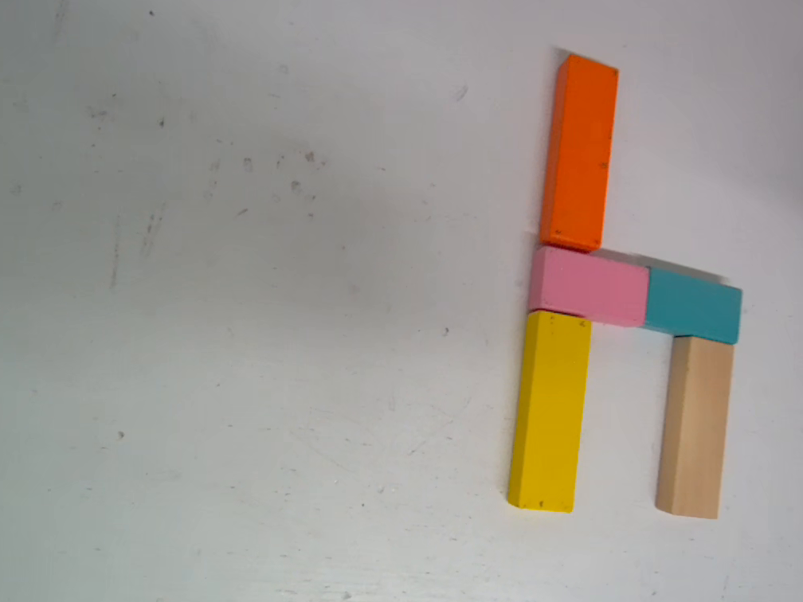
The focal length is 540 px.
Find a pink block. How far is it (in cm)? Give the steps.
Pixel: (586, 287)
Endpoints: (584, 317), (595, 256)
Size in pixels = √((595 − 584)² + (317 − 256)²) = 62 px
Real size ≈ 2.9 cm
Depth = focal length × real size / size in pixels = 540 × 2.9 / 62 = 25.3 cm
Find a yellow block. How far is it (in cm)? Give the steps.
Pixel: (554, 369)
Endpoints: (518, 407), (582, 415)
Size in pixels = √((582 − 518)² + (415 − 407)²) = 64 px
Real size ≈ 3.2 cm
Depth = focal length × real size / size in pixels = 540 × 3.2 / 64 = 27.0 cm
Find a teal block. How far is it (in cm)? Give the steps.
Pixel: (693, 306)
Endpoints: (689, 336), (697, 278)
Size in pixels = √((697 − 689)² + (336 − 278)²) = 59 px
Real size ≈ 2.9 cm
Depth = focal length × real size / size in pixels = 540 × 2.9 / 59 = 26.5 cm
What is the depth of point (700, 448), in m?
0.28
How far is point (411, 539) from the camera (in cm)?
25.2
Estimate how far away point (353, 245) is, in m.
0.25
